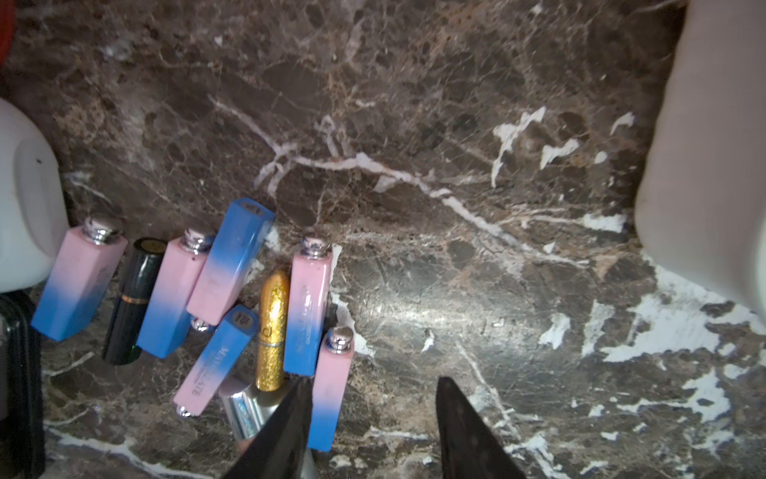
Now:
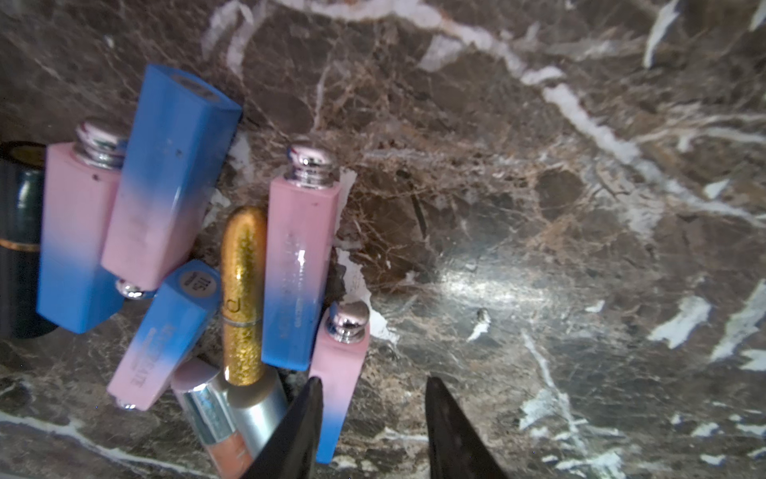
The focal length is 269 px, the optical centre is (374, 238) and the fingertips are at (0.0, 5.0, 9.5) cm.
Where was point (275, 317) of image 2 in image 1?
[293, 339]
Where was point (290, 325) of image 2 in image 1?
[303, 343]
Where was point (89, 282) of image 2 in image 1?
[175, 321]
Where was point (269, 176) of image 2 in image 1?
[289, 251]
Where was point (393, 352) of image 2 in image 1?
[372, 363]
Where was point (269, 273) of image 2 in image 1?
[290, 310]
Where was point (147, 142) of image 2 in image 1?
[225, 240]
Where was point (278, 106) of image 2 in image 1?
[295, 212]
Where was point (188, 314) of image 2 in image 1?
[237, 340]
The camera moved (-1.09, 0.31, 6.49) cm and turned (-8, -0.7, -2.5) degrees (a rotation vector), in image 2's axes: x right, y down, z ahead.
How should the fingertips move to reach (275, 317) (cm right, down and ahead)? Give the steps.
Same point in image 1: (293, 339)
Lens distortion: small, but non-square pixels can throw off triangulation
Depth by eye ≈ 9.8 cm
Right of the camera ≈ -3.6 cm
Down from the camera ≈ 2.7 cm
From the fingertips = (right, down, depth) − fingertips = (-3.6, 2.7, 9.8) − (0.0, 5.0, 9.5) = (-3.6, -2.3, 0.3) cm
Would closing now pinch that exact spot? no
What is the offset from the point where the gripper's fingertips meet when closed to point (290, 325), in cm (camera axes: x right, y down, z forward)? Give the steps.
Same point in image 1: (303, 343)
Lens distortion: small, but non-square pixels can throw off triangulation
Depth by eye ≈ 9.9 cm
Right of the camera ≈ -3.1 cm
Down from the camera ≈ 3.0 cm
From the fingertips = (right, down, depth) − fingertips = (-3.1, 3.0, 9.9) − (0.0, 5.0, 9.5) = (-3.1, -2.0, 0.4) cm
Would closing now pinch that exact spot? maybe
